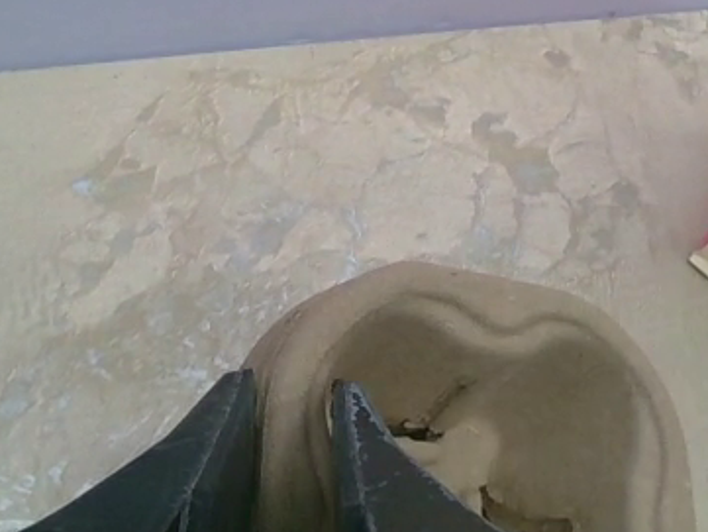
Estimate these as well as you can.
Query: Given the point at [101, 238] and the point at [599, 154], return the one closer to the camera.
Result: point at [101, 238]
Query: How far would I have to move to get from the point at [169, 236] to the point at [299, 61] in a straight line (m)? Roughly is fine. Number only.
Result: 0.11
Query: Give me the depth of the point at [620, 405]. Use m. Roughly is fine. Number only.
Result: 0.17
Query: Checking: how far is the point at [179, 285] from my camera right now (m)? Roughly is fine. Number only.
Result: 0.29
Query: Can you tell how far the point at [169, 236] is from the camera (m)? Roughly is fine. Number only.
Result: 0.30
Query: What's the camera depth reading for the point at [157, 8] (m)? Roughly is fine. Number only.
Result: 0.32
